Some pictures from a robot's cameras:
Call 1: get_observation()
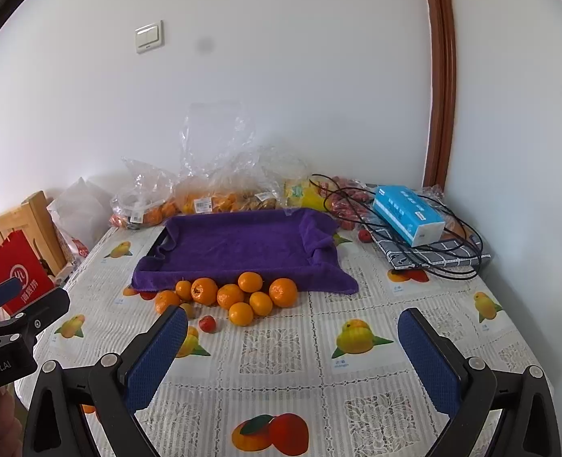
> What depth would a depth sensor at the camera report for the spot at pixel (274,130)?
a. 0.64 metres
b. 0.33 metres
a.
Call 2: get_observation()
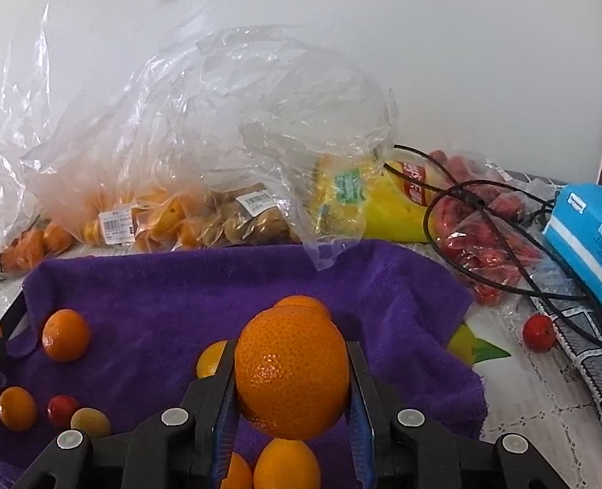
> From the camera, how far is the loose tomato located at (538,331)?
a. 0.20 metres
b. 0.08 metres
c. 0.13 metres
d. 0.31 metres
a.
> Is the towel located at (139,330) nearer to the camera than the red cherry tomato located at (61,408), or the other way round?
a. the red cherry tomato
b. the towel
a.
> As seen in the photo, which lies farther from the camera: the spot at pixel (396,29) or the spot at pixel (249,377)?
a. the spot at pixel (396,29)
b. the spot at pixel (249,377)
a.
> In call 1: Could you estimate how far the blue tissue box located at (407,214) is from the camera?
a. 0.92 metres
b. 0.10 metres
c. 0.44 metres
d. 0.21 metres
c.
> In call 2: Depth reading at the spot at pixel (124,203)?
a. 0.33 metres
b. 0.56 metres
a.
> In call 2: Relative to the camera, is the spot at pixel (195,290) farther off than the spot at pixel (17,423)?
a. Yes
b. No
a.
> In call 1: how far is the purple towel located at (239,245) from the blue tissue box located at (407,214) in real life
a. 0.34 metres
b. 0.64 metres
a.
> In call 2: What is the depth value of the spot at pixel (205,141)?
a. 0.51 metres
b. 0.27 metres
b.
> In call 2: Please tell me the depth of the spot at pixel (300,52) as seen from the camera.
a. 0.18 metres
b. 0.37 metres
a.
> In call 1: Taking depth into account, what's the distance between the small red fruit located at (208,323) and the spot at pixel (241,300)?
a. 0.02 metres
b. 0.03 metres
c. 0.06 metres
c.
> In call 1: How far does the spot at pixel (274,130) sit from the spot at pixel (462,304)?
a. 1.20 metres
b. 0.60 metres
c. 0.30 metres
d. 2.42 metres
b.
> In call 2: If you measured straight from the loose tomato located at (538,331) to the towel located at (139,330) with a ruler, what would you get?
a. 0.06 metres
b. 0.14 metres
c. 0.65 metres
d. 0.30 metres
d.
